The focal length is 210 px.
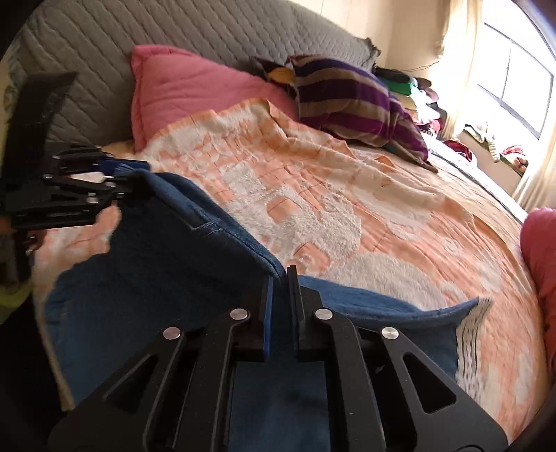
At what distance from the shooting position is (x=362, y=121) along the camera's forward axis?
1.777ft

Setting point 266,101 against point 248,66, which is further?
point 248,66

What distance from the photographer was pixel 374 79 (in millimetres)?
549

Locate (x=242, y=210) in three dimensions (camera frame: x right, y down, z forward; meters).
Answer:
(-0.054, -0.018, 0.321)

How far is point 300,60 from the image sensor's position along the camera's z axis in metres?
0.535

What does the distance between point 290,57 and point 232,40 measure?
212mm

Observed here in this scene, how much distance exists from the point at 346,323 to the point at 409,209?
42.1cm

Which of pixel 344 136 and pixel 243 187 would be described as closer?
pixel 243 187

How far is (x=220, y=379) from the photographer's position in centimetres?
4.5

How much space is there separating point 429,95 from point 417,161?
1.595 metres

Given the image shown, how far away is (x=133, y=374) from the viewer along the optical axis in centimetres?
4.1

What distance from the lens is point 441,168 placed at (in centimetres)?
68.8

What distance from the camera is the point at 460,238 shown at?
1.168 ft

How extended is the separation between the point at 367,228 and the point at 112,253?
0.372m

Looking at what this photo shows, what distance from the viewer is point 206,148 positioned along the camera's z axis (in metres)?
0.425

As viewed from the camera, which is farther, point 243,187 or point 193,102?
point 193,102

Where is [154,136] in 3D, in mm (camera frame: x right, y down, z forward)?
(-255, -178, 367)
